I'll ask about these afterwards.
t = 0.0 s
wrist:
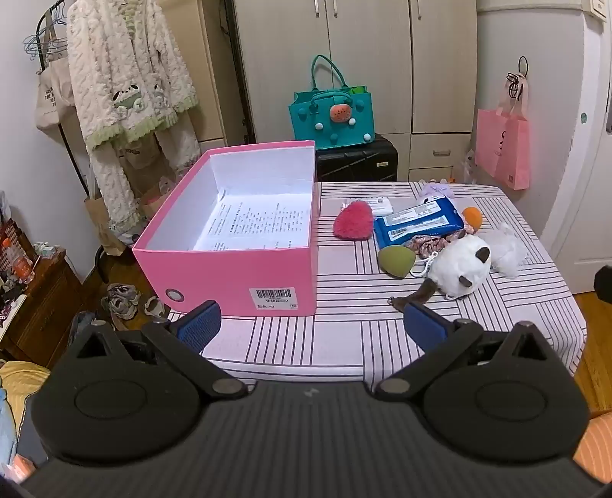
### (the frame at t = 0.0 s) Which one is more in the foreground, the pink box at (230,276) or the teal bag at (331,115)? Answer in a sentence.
Comparing the pink box at (230,276) and the teal bag at (331,115), the smaller distance from the camera belongs to the pink box.

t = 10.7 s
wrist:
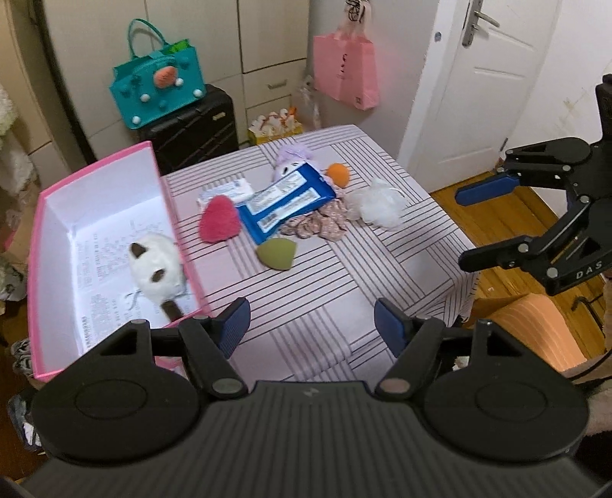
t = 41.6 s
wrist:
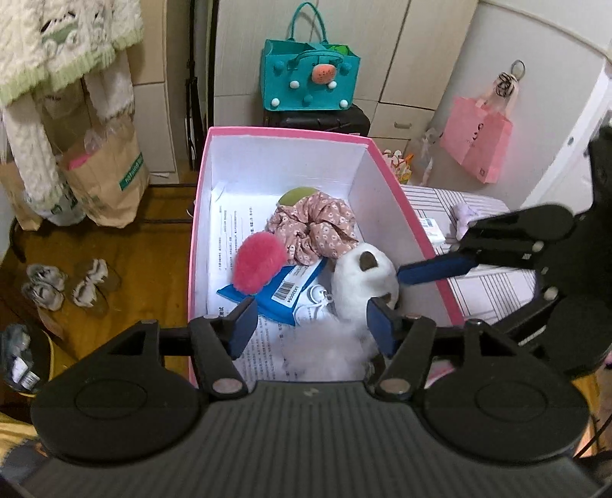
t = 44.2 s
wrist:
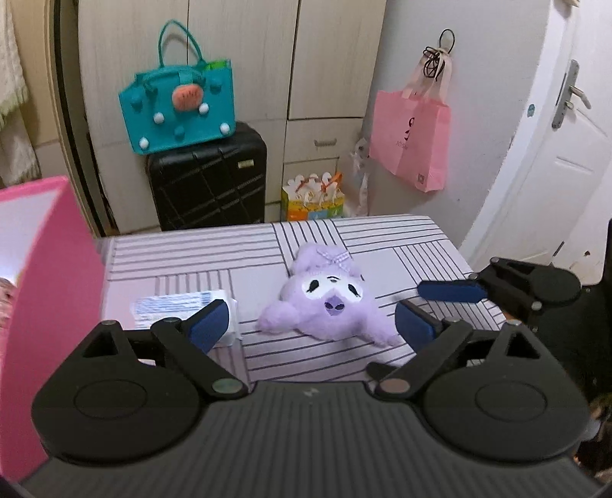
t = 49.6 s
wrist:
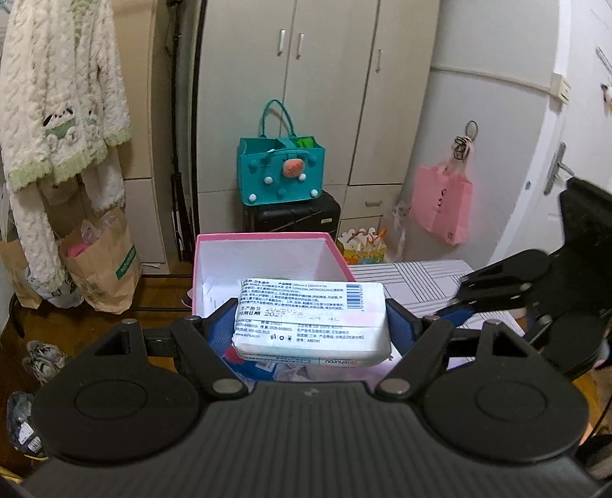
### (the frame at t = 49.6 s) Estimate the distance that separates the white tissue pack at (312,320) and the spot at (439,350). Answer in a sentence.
A straight line from the white tissue pack at (312,320) to the spot at (439,350) would be 0.065 m long.

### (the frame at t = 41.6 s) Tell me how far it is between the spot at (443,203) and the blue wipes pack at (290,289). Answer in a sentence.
distance from the spot at (443,203) to the blue wipes pack at (290,289) is roughly 0.343 m

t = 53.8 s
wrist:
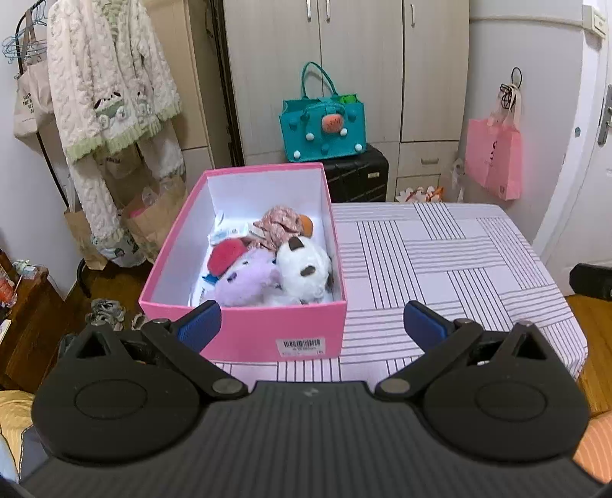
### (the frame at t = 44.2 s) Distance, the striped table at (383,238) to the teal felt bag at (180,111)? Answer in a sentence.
As the crow flies, the striped table at (383,238) to the teal felt bag at (180,111) is 0.586 m.

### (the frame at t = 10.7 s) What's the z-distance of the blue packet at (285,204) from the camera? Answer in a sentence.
Looking through the camera, the blue packet at (285,204) is about 0.383 m away.

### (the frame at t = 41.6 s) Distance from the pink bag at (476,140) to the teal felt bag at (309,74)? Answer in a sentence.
As the crow flies, the teal felt bag at (309,74) to the pink bag at (476,140) is 0.663 m.

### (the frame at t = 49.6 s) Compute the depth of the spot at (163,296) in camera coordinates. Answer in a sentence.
Measured from the camera, the spot at (163,296) is 1.180 m away.

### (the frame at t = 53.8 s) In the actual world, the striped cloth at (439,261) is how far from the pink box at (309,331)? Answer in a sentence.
Going straight from the striped cloth at (439,261) to the pink box at (309,331) covers 0.262 m.

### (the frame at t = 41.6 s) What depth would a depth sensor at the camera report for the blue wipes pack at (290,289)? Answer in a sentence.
The distance between the lens and the blue wipes pack at (290,289) is 0.274 m.

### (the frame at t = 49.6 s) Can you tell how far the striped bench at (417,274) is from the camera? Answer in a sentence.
In camera coordinates, the striped bench at (417,274) has a depth of 0.563 m.

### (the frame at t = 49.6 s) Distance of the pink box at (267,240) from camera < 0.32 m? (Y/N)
N

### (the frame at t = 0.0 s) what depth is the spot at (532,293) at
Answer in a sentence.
The spot at (532,293) lies at roughly 0.298 m from the camera.

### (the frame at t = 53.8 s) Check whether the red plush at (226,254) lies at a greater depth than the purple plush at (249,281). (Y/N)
Y

